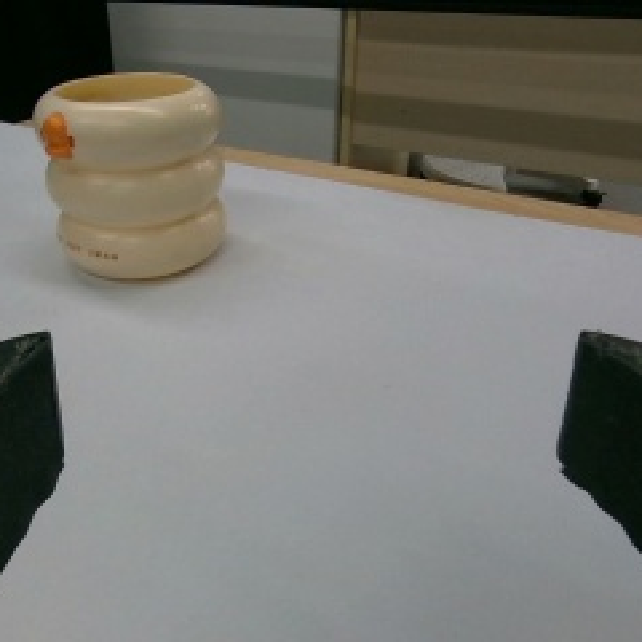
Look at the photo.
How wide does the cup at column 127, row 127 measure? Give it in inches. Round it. It measures about 4 inches.
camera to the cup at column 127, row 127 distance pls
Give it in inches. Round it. 11 inches or so.
